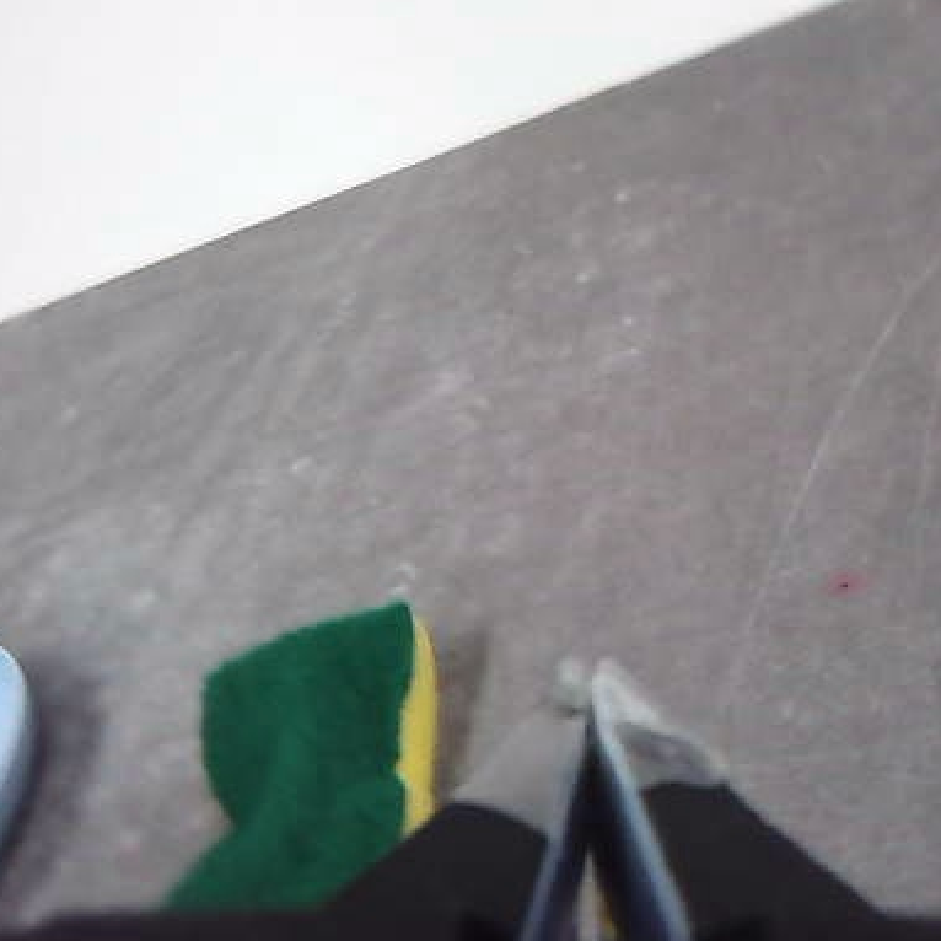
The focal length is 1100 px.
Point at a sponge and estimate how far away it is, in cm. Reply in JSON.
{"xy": [318, 721], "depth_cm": 29.7}
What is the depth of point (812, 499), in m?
0.336
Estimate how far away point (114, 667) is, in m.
0.417
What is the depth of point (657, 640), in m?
0.316
